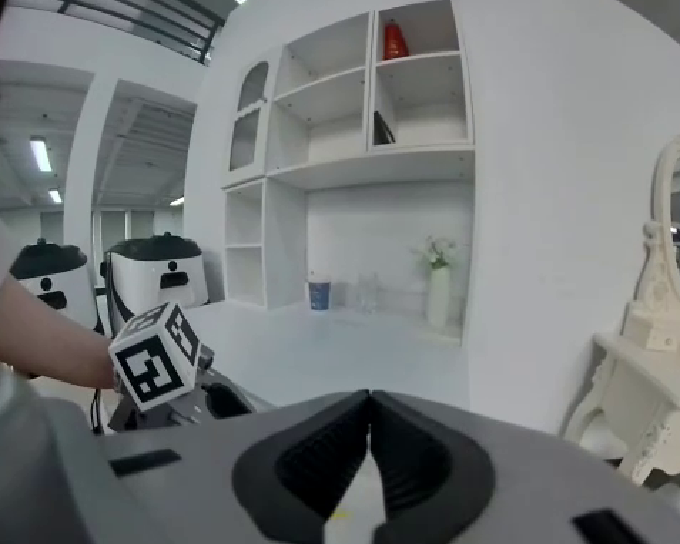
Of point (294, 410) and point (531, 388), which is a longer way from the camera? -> point (531, 388)
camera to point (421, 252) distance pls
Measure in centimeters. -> 57.1
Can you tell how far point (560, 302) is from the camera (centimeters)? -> 49.7
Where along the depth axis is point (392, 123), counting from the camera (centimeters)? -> 68.1
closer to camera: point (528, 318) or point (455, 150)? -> point (455, 150)
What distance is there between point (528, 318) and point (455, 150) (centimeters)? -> 60.6
